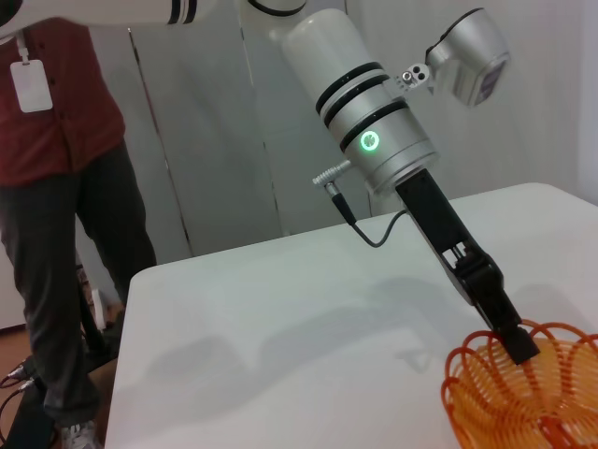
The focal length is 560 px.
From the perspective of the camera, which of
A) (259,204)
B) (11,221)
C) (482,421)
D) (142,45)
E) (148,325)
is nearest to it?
(482,421)

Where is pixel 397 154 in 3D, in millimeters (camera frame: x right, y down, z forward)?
(64, -50, 395)

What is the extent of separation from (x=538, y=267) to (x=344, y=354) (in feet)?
0.835

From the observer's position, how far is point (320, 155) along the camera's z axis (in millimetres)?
2109

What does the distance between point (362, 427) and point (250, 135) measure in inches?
66.08

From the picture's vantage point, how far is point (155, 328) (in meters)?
0.611

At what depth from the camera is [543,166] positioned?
3.026 feet

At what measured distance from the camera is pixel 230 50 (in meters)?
1.885

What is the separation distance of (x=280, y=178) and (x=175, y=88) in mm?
494

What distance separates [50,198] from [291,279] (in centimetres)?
75.9

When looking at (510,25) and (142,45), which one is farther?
(142,45)

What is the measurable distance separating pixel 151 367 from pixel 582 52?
26.38 inches

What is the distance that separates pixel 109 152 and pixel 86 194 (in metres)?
0.114

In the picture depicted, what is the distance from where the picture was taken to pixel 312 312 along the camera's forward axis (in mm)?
600

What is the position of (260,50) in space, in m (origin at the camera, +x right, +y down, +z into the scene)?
(-0.151, -0.585, 1.897)

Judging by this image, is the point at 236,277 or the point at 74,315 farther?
the point at 74,315

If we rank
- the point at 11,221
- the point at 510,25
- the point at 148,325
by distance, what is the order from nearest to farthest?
1. the point at 148,325
2. the point at 510,25
3. the point at 11,221

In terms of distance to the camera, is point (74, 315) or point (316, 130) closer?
point (74, 315)

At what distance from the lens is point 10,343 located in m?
2.113

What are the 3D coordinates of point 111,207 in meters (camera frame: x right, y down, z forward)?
(-0.471, -0.046, 1.384)

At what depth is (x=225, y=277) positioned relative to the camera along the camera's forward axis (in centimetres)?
70.0

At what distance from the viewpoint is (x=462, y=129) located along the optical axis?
1.198 m

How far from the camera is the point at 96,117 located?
1262 millimetres
